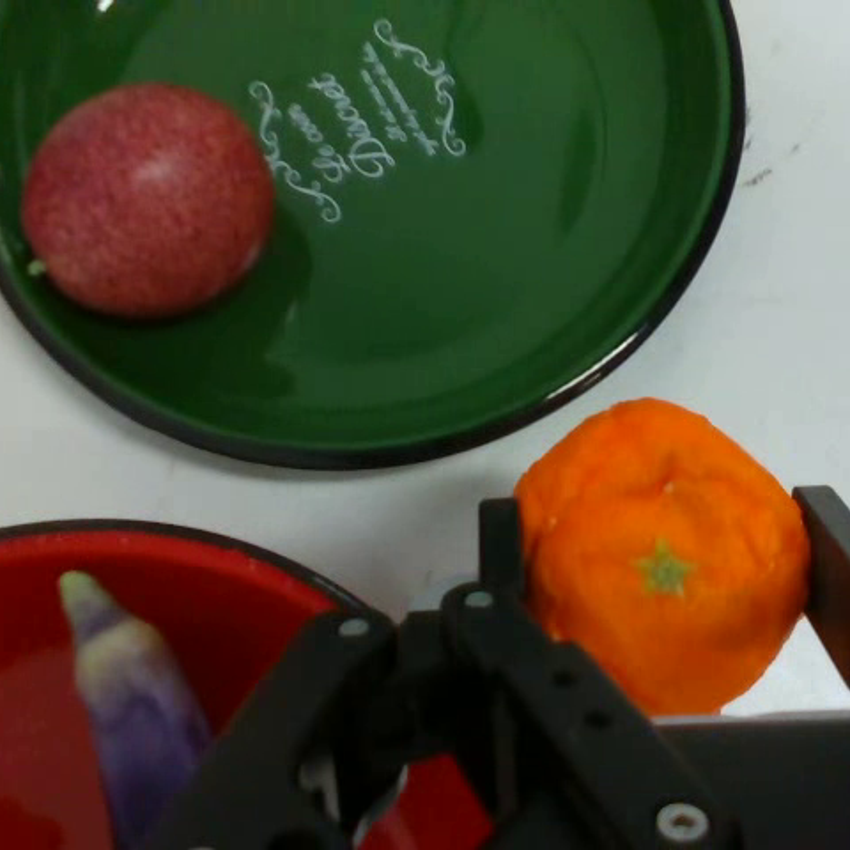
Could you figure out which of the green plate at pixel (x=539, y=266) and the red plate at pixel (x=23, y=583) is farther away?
the green plate
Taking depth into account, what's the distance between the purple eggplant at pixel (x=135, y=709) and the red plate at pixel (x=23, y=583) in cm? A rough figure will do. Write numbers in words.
five centimetres
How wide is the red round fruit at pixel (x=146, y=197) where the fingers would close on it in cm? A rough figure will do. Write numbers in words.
six centimetres
